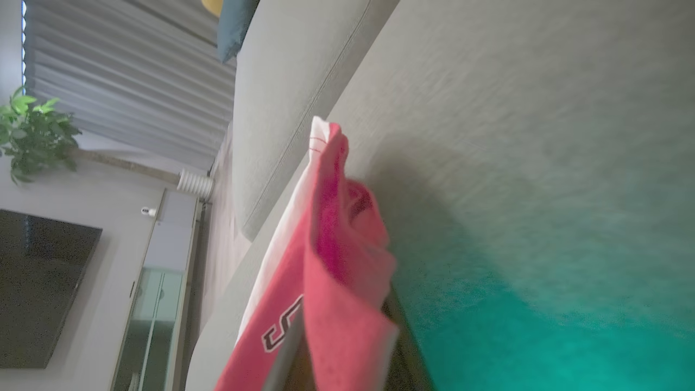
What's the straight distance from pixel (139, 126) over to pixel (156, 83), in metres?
About 0.613 m.
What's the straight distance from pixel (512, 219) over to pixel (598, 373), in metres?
About 0.045 m.
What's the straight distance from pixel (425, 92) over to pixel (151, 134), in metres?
About 4.223 m.
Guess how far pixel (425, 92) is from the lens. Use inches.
About 5.3 in.
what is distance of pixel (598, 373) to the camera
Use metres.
About 0.061 m.
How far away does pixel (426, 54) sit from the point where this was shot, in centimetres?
About 14.5 cm.
